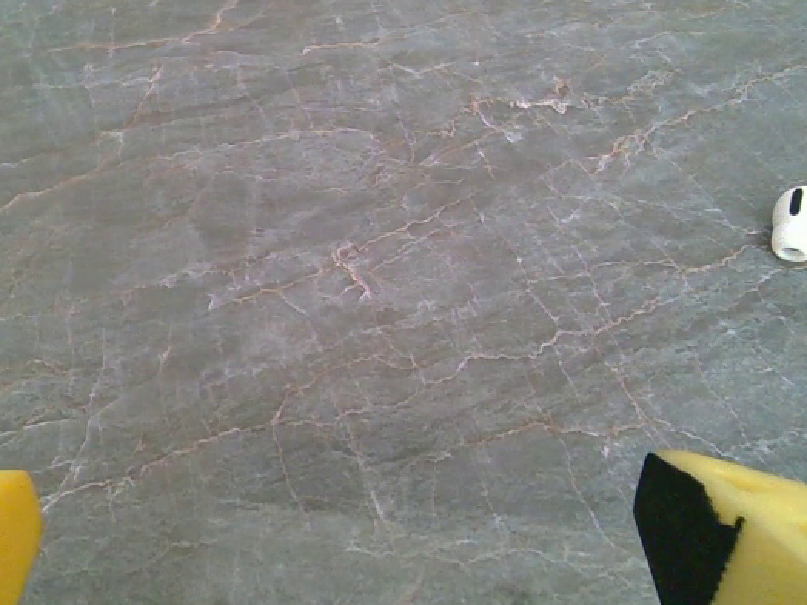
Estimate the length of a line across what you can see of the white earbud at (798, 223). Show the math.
Actual size ~ 2.3 cm
Edges: (798, 187), (798, 262)
Apparent size = 262 - 187 = 75 px
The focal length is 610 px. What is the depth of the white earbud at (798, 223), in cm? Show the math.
Distance = focal length * actual size / apparent size = 610 * 2.3 / 75 = 18.7 cm
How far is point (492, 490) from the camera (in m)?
0.151
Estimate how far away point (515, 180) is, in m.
0.211
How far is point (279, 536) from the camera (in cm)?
14.9
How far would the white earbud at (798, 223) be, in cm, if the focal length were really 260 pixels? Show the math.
Distance = focal length * actual size / apparent size = 260 * 2.3 / 75 = 8.0 cm
